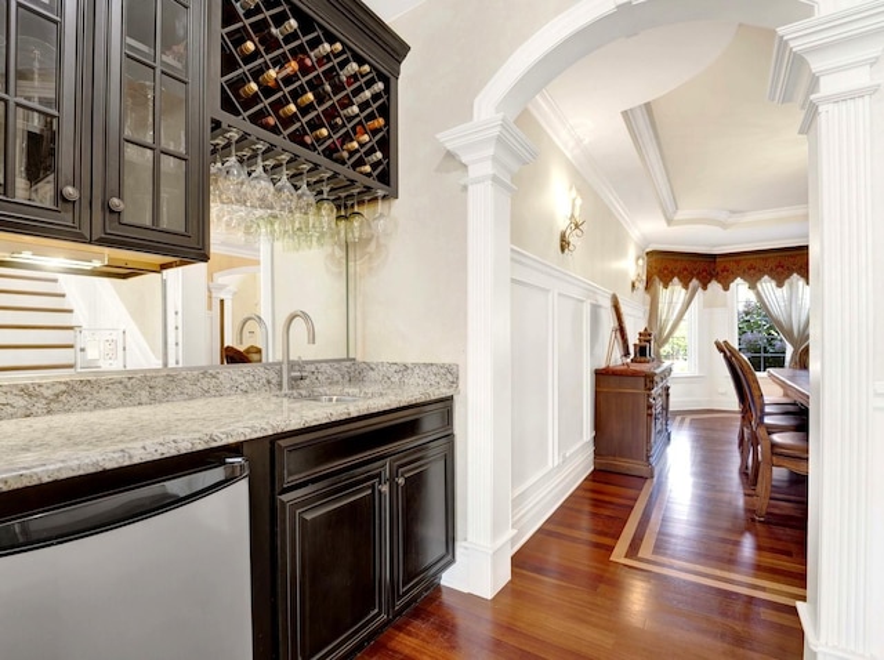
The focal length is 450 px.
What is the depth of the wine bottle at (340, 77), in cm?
212.5
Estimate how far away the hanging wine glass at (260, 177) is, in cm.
191.1
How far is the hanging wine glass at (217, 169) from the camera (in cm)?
190.6
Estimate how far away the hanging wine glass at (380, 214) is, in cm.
243.8
